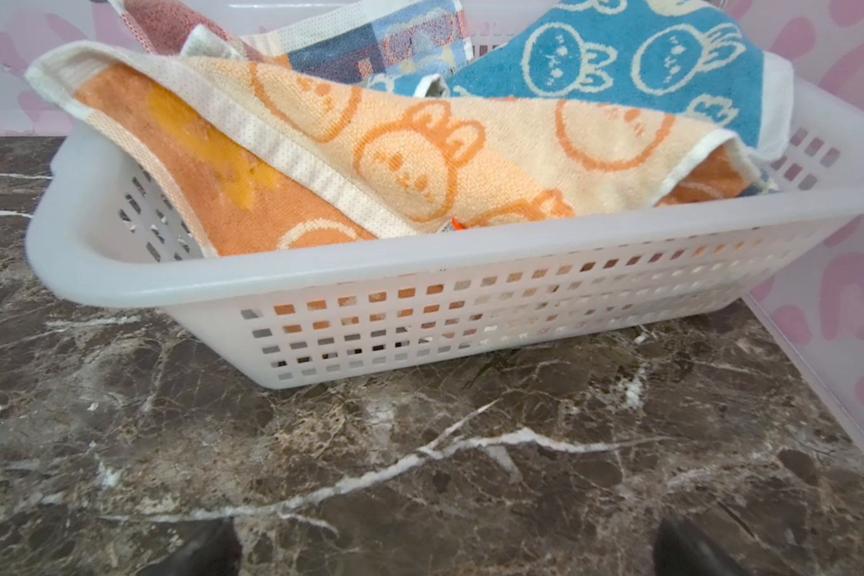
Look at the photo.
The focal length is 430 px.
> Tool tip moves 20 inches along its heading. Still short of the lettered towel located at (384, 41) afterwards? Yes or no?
No.
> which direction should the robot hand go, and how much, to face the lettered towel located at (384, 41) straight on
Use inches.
Roughly 1.5 inches to the left and 4.1 inches up.
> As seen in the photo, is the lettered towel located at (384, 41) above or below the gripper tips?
In the photo, the lettered towel located at (384, 41) is above the gripper tips.
